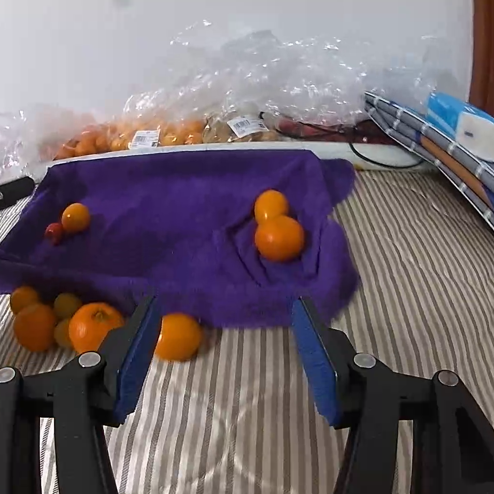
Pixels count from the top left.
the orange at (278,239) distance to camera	0.23 m
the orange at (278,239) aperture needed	0.04 m
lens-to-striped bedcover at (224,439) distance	0.14 m
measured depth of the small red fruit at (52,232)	0.29 m
